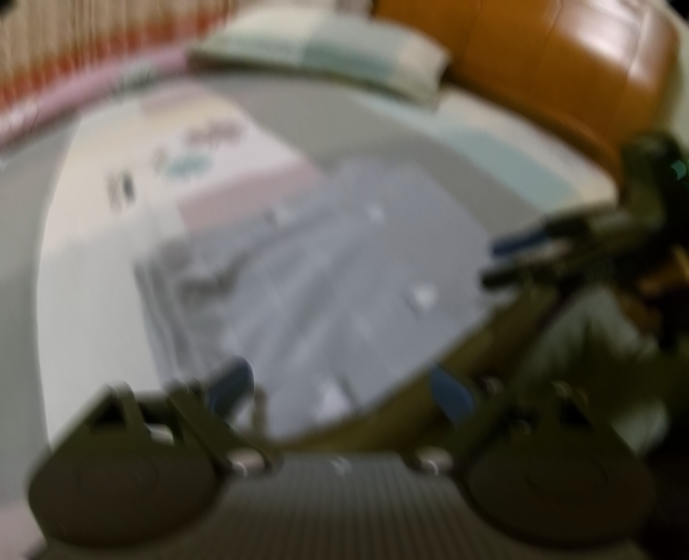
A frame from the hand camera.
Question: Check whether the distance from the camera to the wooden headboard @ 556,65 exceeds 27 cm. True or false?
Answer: True

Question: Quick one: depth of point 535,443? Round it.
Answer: 6 cm

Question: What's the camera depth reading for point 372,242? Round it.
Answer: 27 cm

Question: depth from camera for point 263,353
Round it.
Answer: 19 cm

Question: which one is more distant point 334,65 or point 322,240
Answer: Point 334,65

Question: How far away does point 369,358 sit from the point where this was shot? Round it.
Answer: 20 cm

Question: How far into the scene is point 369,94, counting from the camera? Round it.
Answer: 63 cm

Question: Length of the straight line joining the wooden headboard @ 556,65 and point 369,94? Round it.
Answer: 56 cm

